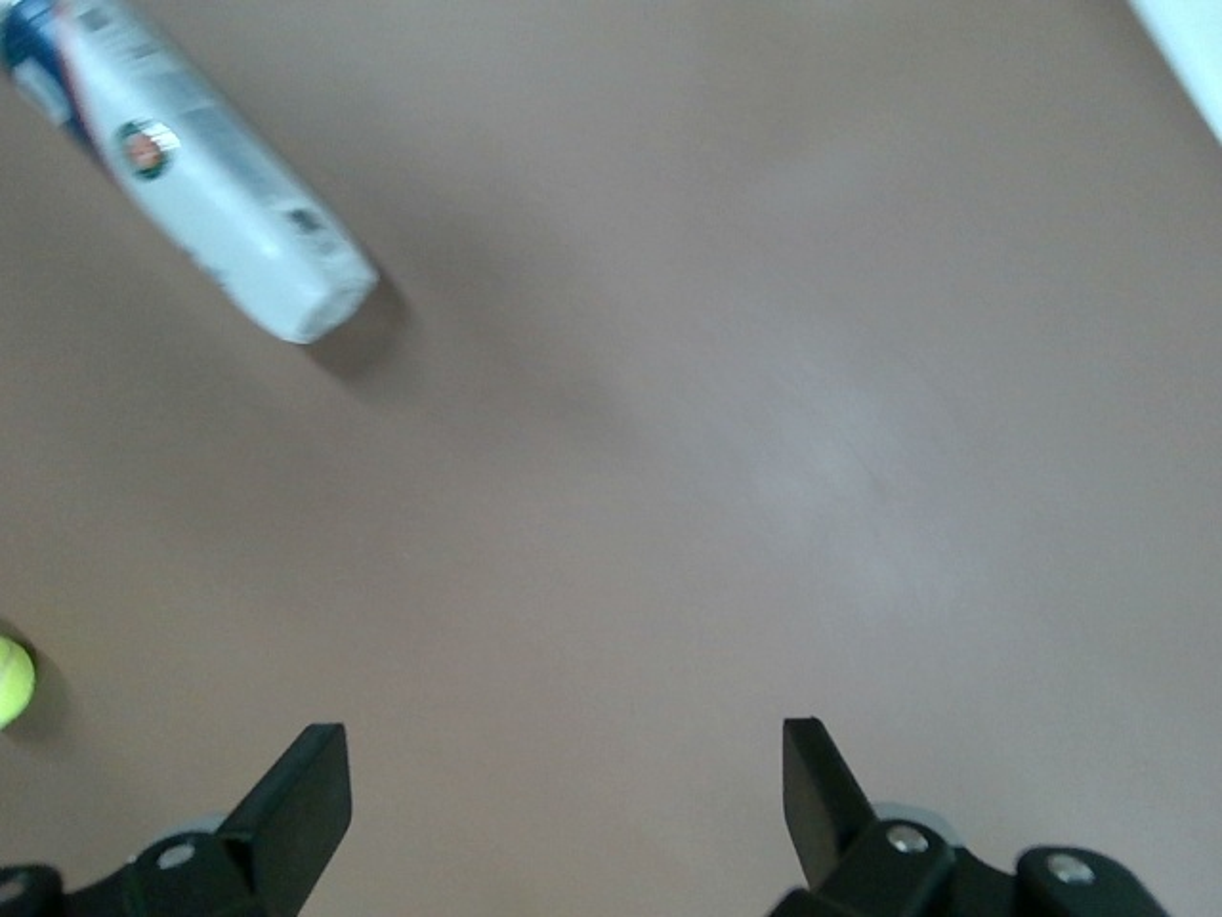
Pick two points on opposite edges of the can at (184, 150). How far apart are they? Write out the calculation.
Physical span ≈ 7.2 cm
Opposite edges: (134, 201), (230, 105)
Apparent span = √((230 - 134)² + (201 - 105)²) = 136 px
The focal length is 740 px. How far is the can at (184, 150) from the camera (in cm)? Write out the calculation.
Depth = focal length × physical span / apparent span = 740 × 7.2 / 136 = 39.2 cm
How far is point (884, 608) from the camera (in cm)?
49.8
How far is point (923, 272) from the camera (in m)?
0.455
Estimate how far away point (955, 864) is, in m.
0.099
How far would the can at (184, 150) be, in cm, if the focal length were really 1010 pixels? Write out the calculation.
Depth = focal length × physical span / apparent span = 1010 × 7.2 / 136 = 53.5 cm
